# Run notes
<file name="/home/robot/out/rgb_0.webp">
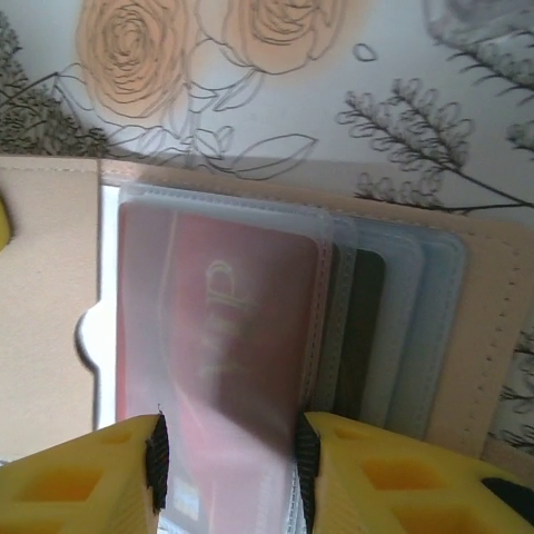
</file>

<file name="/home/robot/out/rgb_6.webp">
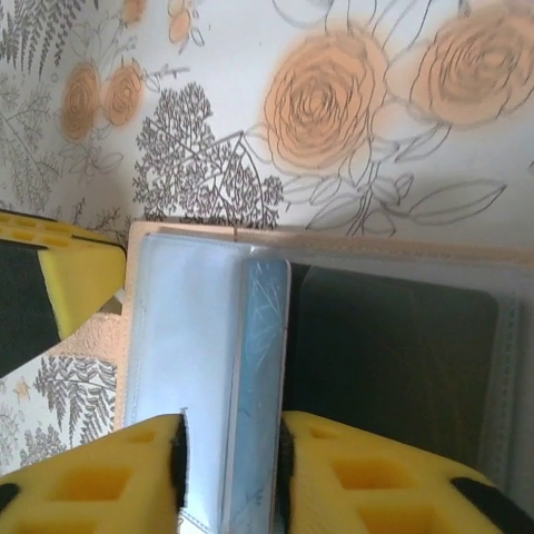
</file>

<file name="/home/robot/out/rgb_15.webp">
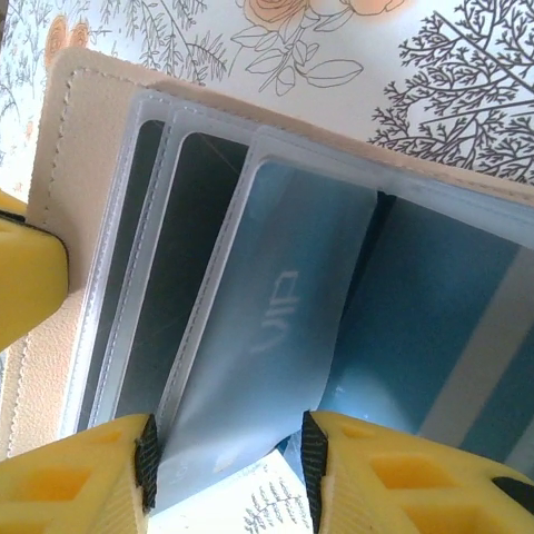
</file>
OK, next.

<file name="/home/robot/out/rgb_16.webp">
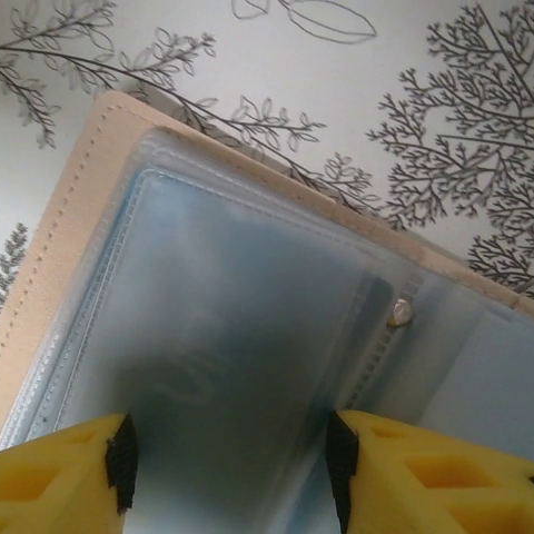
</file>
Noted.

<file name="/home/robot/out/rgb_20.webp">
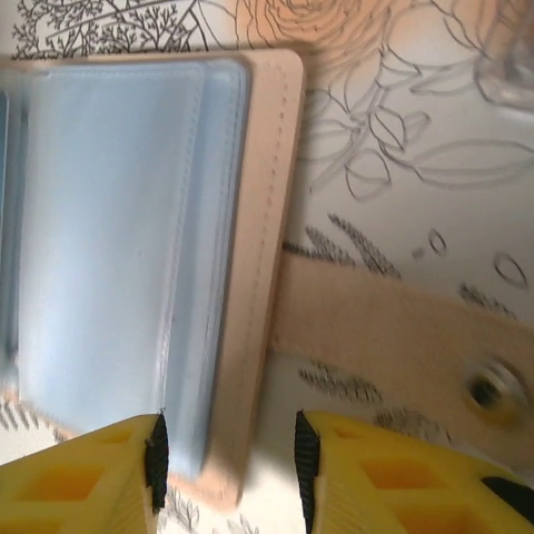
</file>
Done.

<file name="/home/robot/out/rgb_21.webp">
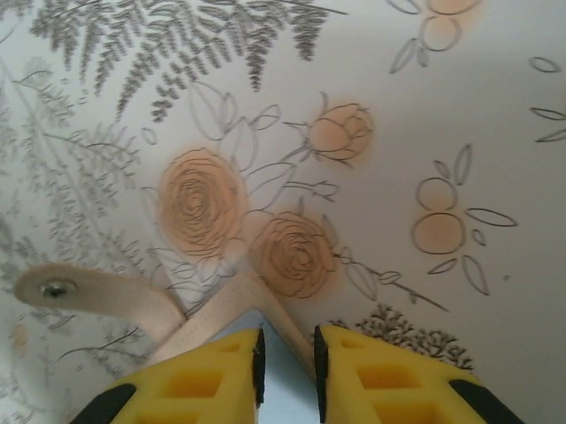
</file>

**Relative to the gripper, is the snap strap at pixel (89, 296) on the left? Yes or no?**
Yes

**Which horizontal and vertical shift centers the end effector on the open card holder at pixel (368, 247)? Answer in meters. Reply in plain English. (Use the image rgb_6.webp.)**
0.036 m to the right and 0.028 m up in the tool frame.

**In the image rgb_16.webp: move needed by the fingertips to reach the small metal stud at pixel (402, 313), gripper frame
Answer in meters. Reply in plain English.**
Travel 0.035 m to the right, 0.025 m up and 0.008 m forward.

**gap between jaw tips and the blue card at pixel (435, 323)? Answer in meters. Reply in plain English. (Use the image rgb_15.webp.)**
Close to 0.053 m.

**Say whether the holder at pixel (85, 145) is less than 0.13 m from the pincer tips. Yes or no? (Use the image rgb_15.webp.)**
Yes

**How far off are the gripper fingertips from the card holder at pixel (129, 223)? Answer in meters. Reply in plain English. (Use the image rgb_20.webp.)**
It measures 0.054 m.

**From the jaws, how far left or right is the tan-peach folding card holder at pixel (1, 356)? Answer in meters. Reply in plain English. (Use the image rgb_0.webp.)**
That's 0.072 m to the left.

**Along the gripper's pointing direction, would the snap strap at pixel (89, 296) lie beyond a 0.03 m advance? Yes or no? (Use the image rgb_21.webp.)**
Yes

